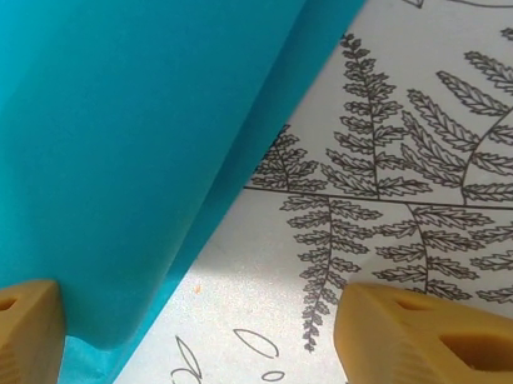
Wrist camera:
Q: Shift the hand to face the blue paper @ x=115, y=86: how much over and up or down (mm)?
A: 15 millimeters left and 41 millimeters up
